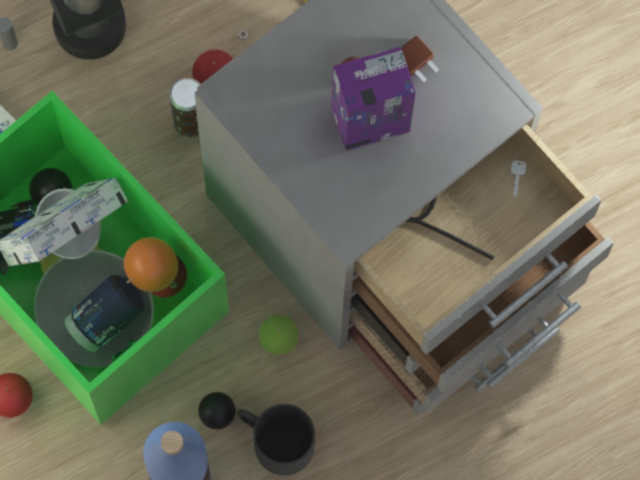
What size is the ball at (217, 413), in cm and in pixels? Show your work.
True size ≈ 5.5 cm
Opposite edges: (217, 392), (217, 429)
Size in the image = 429 − 392 = 37 px
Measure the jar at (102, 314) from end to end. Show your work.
True size ≈ 11.8 cm
Opposite edges: (74, 339), (133, 287)
Size in the image = √((133 − 74)² + (339 − 287)²) = 79 px
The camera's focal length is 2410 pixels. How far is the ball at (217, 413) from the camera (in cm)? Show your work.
Distance = focal length × true size / size in the image = 2410 × 5.5 / 37 = 358.2 cm
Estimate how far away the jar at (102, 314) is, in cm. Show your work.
Distance = focal length × true size / size in the image = 2410 × 11.8 / 79 = 360.0 cm
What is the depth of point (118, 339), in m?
3.66
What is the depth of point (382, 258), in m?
3.31
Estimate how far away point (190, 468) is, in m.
3.37
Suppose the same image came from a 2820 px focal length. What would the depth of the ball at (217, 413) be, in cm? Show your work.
Distance = focal length × true size / size in the image = 2820 × 5.5 / 37 = 419.2 cm
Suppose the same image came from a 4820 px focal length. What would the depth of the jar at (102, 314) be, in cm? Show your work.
Distance = focal length × true size / size in the image = 4820 × 11.8 / 79 = 719.9 cm
